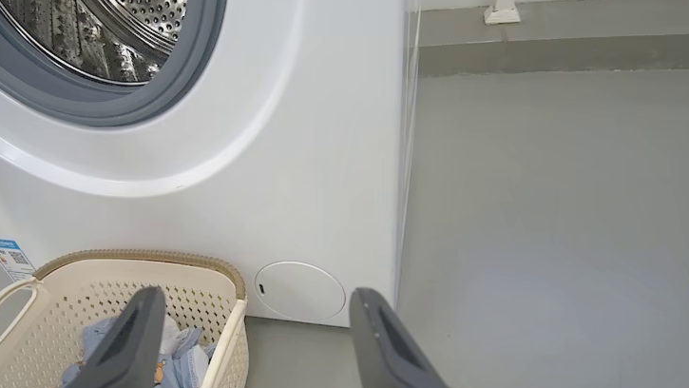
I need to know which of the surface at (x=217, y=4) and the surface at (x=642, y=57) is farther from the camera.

surface at (x=642, y=57)

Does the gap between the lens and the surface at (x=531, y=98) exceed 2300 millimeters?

No

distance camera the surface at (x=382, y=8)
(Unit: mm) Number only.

333

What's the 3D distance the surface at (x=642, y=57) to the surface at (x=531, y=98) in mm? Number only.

239

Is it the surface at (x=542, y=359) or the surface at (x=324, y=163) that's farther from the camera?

surface at (x=542, y=359)

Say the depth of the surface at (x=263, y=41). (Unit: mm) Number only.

363

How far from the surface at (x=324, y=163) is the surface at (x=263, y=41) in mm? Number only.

112

